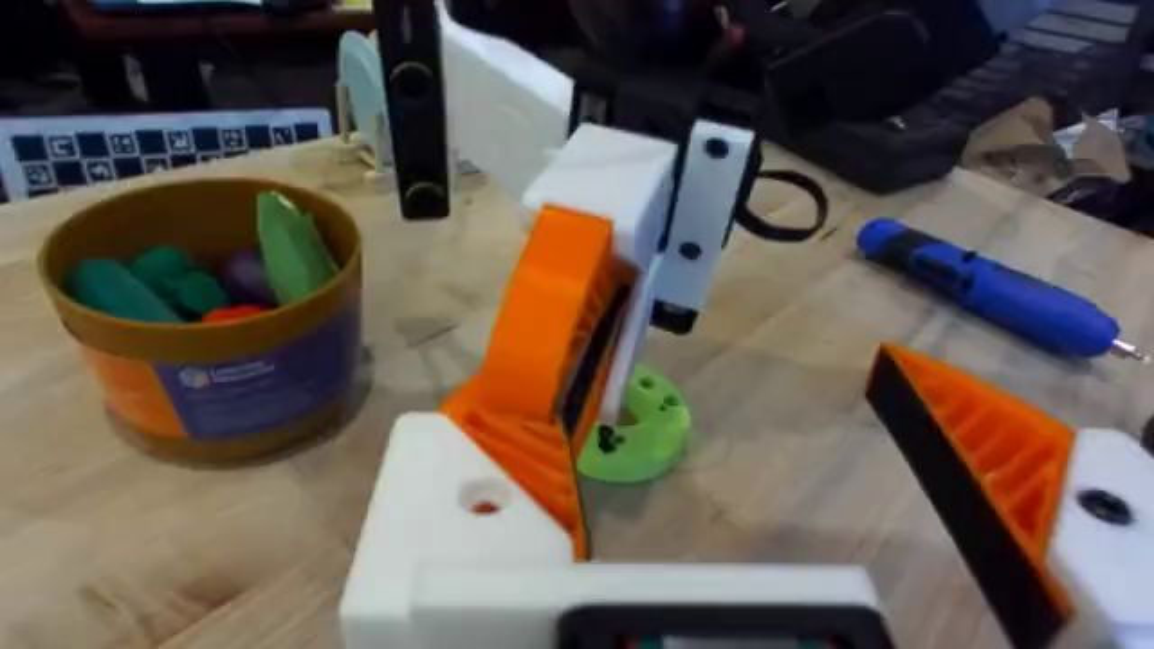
- Distance of the bucket at (201, 343) from the lens, in m?
- 0.276 m.
- Distance of the screwdriver at (983, 285) from the lens, in m?
- 0.534 m.
- For a two-finger grasp, how wide is the screwdriver at (983, 285), in m?
- 0.046 m.
